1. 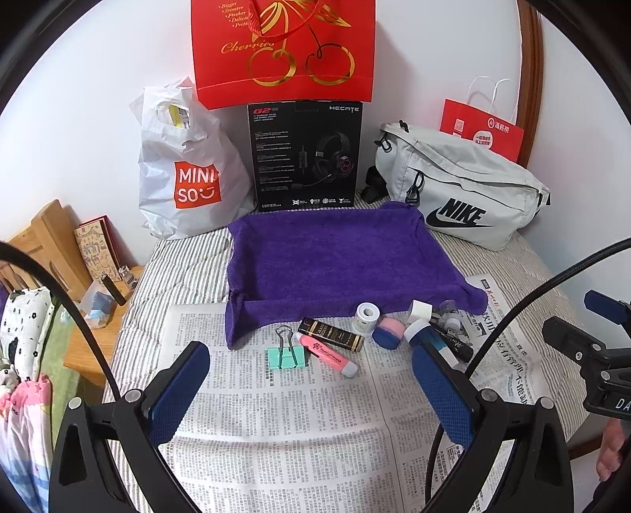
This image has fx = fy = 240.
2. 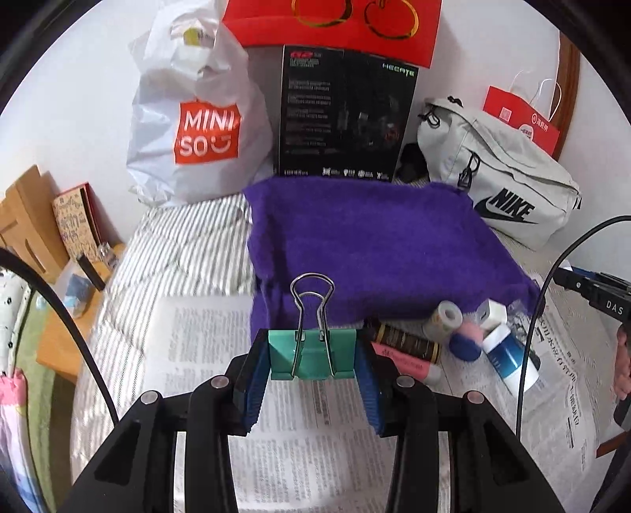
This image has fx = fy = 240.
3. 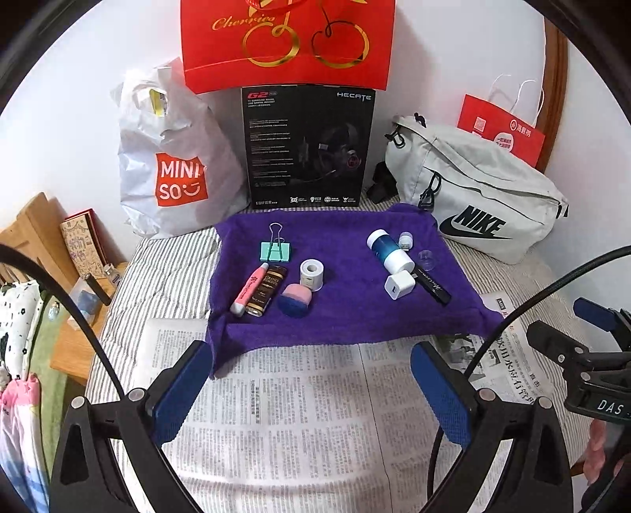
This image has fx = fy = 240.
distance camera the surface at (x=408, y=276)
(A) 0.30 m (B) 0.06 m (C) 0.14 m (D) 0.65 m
A
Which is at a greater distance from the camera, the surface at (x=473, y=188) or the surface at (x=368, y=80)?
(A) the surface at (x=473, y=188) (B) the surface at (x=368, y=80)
A
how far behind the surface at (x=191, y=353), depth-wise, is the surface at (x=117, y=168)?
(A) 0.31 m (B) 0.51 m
A
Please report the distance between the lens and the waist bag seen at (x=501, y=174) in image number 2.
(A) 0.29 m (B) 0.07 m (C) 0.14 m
A
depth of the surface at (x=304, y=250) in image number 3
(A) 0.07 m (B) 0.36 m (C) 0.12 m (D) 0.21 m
B
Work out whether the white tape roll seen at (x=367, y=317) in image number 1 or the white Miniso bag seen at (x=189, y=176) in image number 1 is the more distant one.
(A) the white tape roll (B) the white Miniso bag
B
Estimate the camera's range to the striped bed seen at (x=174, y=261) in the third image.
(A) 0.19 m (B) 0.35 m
B
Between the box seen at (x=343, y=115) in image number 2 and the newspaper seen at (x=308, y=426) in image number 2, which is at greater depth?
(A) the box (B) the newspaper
A
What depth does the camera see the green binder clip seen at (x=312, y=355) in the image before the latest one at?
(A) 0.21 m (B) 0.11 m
B
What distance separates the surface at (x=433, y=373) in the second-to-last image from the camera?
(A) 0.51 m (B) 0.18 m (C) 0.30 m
B
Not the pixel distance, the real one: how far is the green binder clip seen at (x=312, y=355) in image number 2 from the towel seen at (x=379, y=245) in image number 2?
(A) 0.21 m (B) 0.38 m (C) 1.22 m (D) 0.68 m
A
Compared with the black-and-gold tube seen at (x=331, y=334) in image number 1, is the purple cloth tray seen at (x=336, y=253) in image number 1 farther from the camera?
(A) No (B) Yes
B
